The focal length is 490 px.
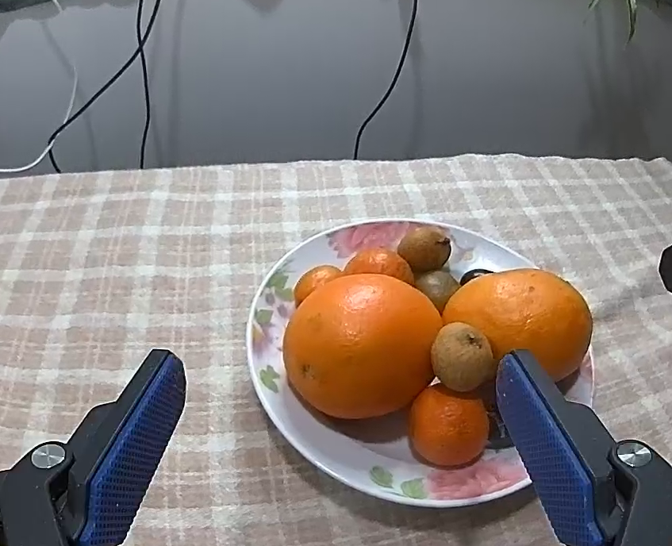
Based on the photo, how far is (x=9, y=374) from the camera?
220mm

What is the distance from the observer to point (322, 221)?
1.113ft

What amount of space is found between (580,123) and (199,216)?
53.8cm

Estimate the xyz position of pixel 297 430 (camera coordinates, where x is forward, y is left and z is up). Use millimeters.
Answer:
(194, 16, -65)

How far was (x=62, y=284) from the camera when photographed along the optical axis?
27.1 cm

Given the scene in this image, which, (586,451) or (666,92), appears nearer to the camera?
(586,451)

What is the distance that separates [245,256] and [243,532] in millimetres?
173

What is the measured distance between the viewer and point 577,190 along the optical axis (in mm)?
406

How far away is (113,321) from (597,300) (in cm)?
31.1

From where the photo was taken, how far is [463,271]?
0.943 ft

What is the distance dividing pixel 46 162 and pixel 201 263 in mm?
349

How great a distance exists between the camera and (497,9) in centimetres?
46.7

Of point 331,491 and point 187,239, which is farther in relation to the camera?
point 187,239

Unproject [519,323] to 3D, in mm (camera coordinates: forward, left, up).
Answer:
(193, -76, -22)

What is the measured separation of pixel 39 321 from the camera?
0.819 feet

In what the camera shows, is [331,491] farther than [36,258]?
No

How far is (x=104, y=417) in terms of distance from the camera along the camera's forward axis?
0.088m
